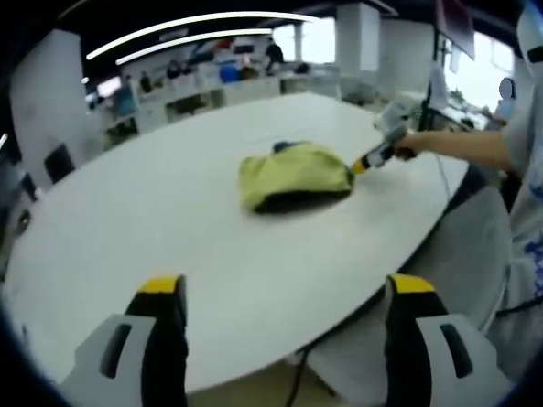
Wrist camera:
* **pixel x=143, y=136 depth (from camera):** 879 mm.
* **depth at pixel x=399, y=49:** 2809 mm.
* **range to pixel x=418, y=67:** 2709 mm.
